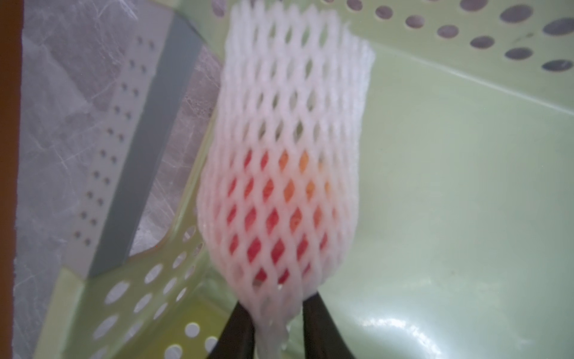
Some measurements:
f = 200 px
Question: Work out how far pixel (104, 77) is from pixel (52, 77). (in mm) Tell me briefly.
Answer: ~57 millimeters

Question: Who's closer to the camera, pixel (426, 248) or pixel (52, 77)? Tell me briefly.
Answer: Pixel (426, 248), by the look of it.

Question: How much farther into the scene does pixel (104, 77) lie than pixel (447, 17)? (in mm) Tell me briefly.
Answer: 74 millimeters.

